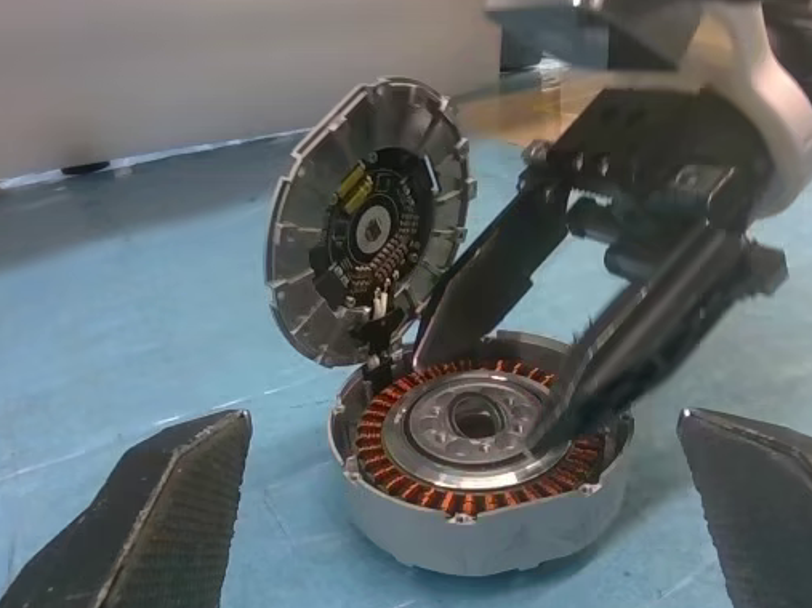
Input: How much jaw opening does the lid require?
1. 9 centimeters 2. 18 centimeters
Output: 1.
